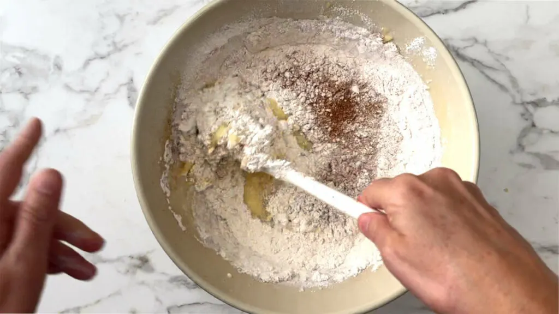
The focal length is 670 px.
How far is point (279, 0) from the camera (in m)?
0.566
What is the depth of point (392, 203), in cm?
47.2
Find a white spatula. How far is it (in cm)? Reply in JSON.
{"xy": [323, 193], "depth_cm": 54.6}
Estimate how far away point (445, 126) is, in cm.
57.3
